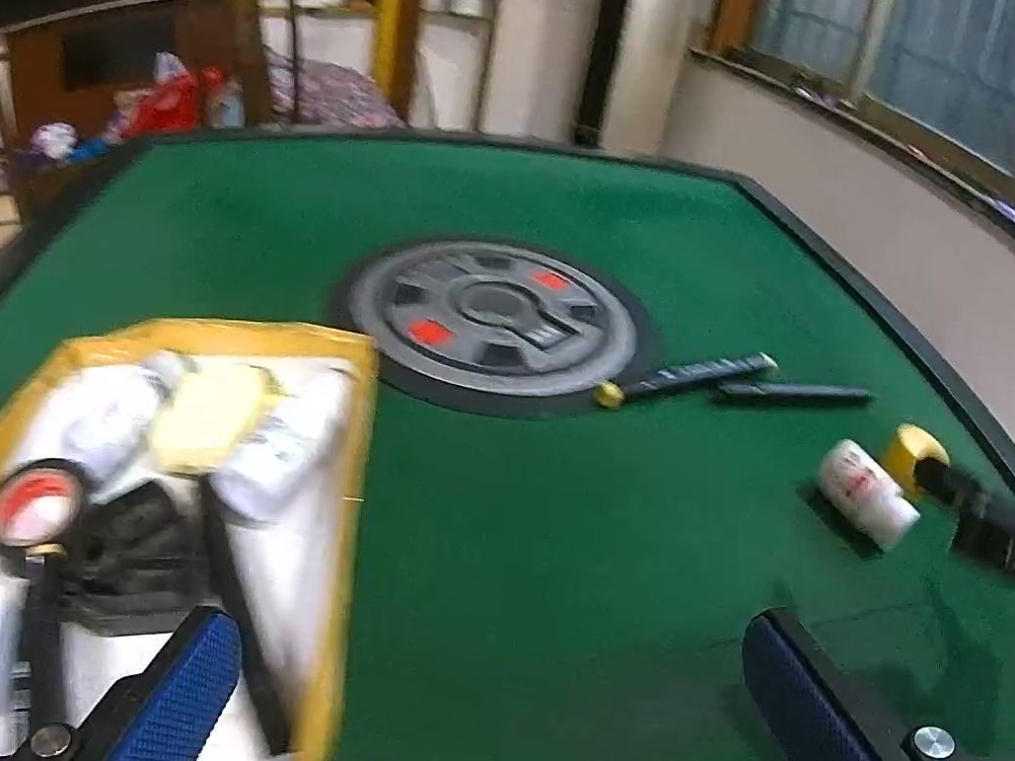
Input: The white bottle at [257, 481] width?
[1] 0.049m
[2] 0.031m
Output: 2
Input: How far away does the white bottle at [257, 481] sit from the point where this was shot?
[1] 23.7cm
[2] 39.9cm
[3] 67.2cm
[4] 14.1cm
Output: 1
